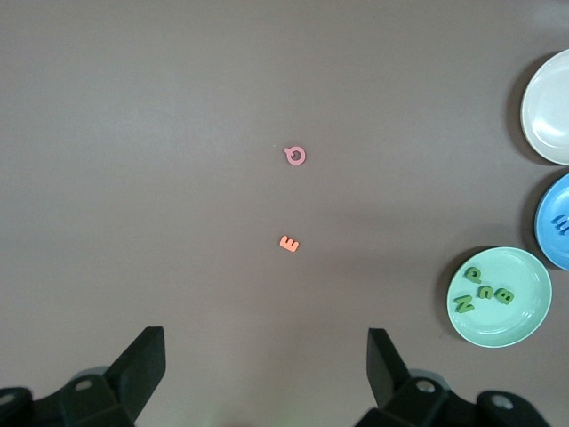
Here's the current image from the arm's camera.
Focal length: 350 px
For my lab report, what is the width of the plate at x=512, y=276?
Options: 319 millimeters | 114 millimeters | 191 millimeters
191 millimeters
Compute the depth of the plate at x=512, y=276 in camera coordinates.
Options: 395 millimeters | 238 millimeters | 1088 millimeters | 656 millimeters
656 millimeters
